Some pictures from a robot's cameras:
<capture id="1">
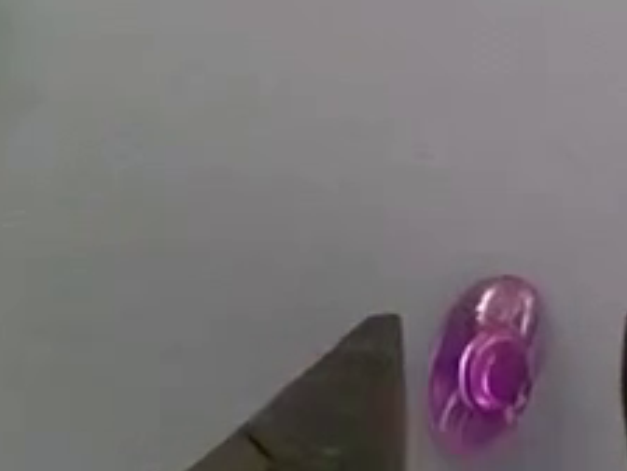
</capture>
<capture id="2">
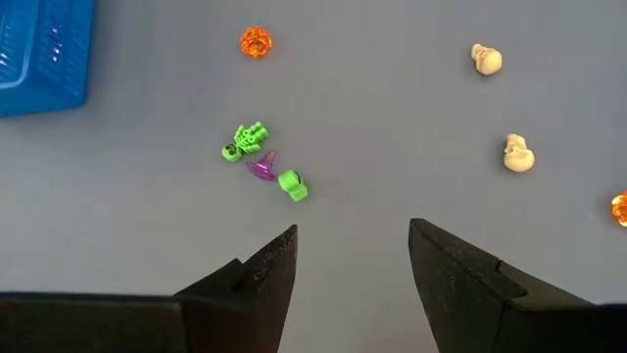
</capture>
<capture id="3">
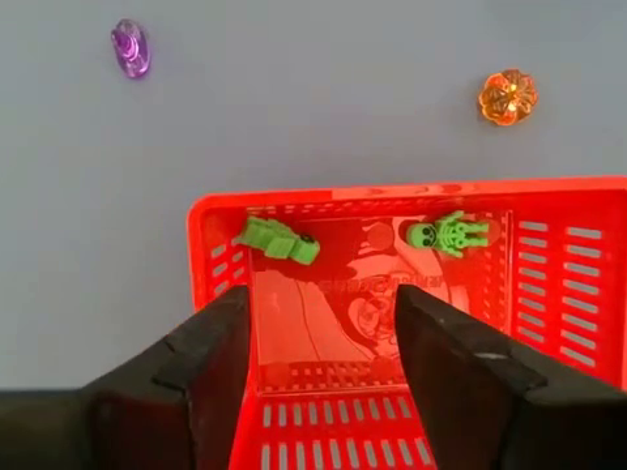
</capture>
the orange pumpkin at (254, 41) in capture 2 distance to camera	9.3 inches
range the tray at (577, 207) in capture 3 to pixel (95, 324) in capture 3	8.4 inches
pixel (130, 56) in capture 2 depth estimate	10.1 inches
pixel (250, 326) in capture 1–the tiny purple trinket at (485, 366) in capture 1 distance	1.3 inches
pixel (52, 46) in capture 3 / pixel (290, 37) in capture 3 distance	4.2 inches
